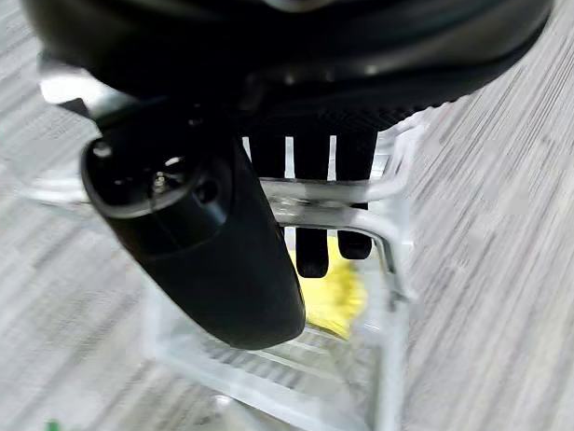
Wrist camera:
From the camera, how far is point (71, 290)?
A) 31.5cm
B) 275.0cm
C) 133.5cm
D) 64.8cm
D
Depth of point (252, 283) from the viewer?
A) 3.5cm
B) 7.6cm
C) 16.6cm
B
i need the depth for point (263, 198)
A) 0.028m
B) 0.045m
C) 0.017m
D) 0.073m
D
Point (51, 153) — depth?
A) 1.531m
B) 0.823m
B
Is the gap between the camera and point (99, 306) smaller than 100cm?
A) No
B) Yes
B
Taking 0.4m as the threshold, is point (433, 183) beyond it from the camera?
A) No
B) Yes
B
